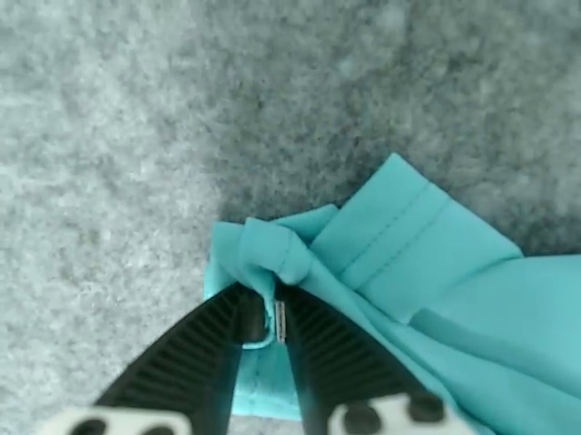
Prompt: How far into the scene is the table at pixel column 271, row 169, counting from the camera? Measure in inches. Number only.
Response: 4.2

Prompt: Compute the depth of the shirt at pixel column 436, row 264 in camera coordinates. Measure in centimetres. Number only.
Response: 11.0

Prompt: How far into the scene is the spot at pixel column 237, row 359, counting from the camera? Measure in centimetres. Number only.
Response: 10.9

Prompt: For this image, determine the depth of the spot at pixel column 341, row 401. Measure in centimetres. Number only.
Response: 8.2

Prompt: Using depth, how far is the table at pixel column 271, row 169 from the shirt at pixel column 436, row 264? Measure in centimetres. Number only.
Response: 5.1

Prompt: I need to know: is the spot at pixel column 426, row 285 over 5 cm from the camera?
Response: Yes.

